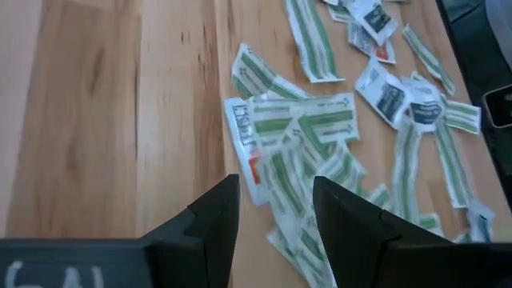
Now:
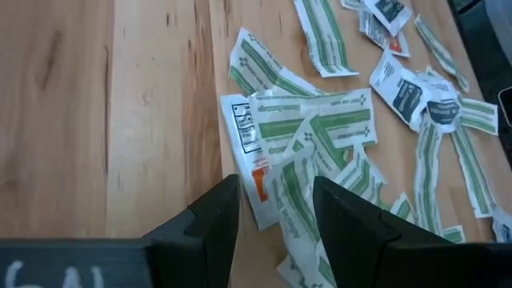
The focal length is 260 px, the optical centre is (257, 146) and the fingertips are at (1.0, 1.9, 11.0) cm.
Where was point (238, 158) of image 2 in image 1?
[237, 149]
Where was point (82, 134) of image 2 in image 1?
[118, 129]
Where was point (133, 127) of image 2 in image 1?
[155, 123]
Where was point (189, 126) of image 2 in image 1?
[199, 124]
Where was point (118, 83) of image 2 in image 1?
[144, 89]
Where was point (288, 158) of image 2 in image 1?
[278, 150]
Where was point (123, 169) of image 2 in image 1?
[148, 156]
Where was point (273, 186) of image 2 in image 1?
[264, 171]
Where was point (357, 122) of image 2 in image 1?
[340, 121]
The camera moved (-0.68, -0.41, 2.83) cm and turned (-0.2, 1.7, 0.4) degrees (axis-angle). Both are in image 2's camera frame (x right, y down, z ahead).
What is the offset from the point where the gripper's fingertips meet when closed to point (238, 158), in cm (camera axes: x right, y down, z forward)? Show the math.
Match in image 1: (237, 149)
Lens distortion: small
With the camera's turn undone = (237, 149) rotated by (0.2, -1.7, -0.4) degrees = (229, 148)
Parallax in y = 148 − 158 = -10 px
Pixels from centre = 148 − 146 = 2 px
Depth = (focal length × move down − pixels from centre × move ahead) ÷ parallax = (260 × (-0.41) − 2 × 2.83) ÷ (-10) = (-106.6 − 5.66) ÷ (-10) = -112.26 ÷ (-10) = 11.2 cm
Right of the camera = (x − centre x) × depth ÷ focal length = (238 − 257) × 11.2 ÷ 260 = -0.8 cm
Down from the camera = (y − centre y) × depth ÷ focal length = (158 − 146) × 11.2 ÷ 260 = 0.5 cm
From the fingertips = (right, down, depth) − fingertips = (-0.8, 0.5, 11.2) − (1.0, 1.9, 11.0) = (-1.8, -1.4, 0.2) cm
Between the fingers? maybe
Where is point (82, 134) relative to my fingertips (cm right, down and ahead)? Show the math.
Match in image 1: (118, 129)
Lens distortion: small
With the camera's turn undone = (118, 129) rotated by (0.2, -1.7, -0.4) degrees = (108, 129)
Parallax in x = 108 − 82 = 26 px
Pixels from centre = 108 − 257 = -149 px
Depth = (focal length × move right − pixels from centre × move ahead) ÷ parallax = (260 × (-0.68) − (-149) × 2.83) ÷ 26 = (-176.8 − (-421.67)) ÷ 26 = 244.87 ÷ 26 = 9.4 cm
Right of the camera = (x − centre x) × depth ÷ focal length = (82 − 257) × 9.4 ÷ 260 = -6.3 cm
Down from the camera = (y − centre y) × depth ÷ focal length = (134 − 146) × 9.4 ÷ 260 = -0.4 cm
From the fingertips = (right, down, depth) − fingertips = (-6.3, -0.4, 9.4) − (1.0, 1.9, 11.0) = (-7.3, -2.3, -1.6) cm
Between the fingers? no
